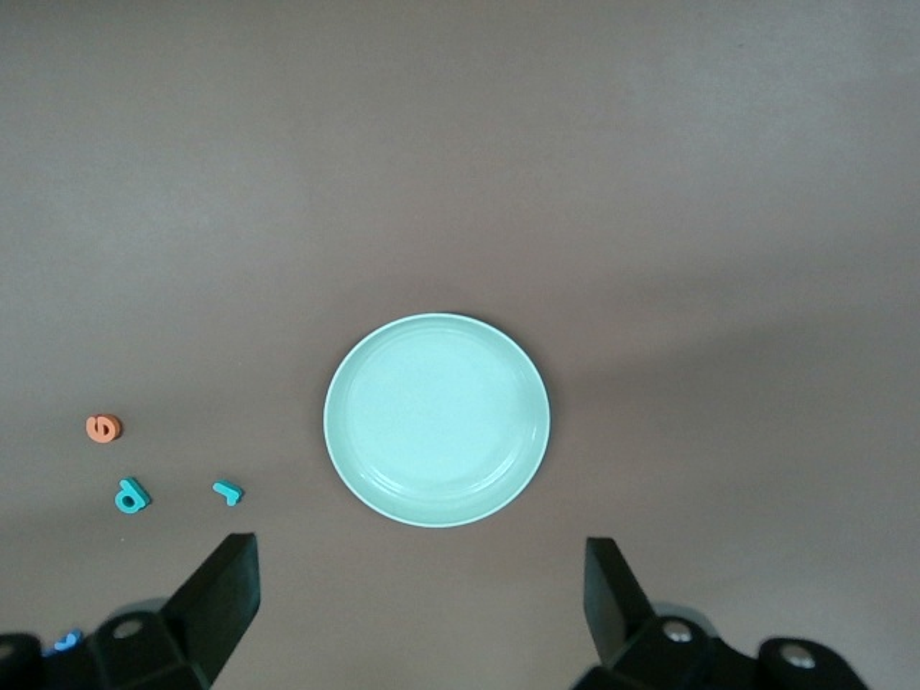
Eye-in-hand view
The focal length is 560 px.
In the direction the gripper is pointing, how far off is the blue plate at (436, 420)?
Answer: approximately 0.343 metres
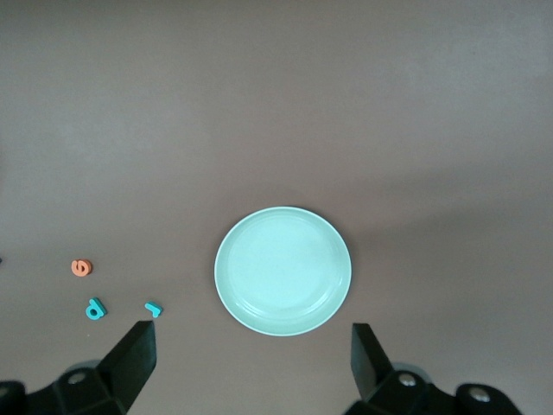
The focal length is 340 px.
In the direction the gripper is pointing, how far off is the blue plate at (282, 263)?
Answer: approximately 0.334 metres
